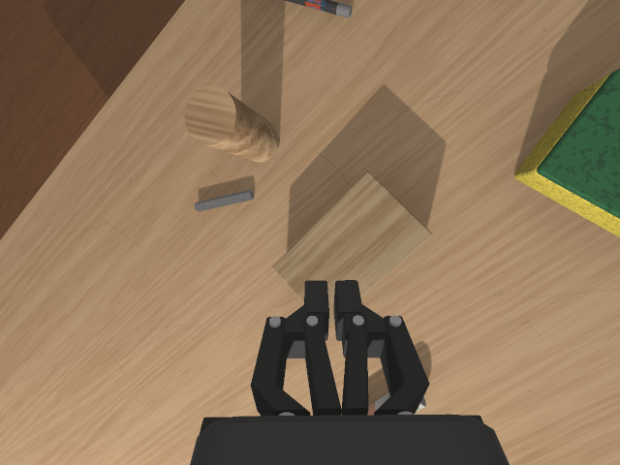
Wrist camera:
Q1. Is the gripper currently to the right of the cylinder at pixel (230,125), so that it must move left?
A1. Yes

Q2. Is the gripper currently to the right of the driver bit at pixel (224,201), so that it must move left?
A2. Yes

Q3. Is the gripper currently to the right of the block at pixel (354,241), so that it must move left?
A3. No

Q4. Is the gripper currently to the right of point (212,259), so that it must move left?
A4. Yes

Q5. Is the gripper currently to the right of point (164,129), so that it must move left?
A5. Yes

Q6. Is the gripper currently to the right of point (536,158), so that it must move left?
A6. No

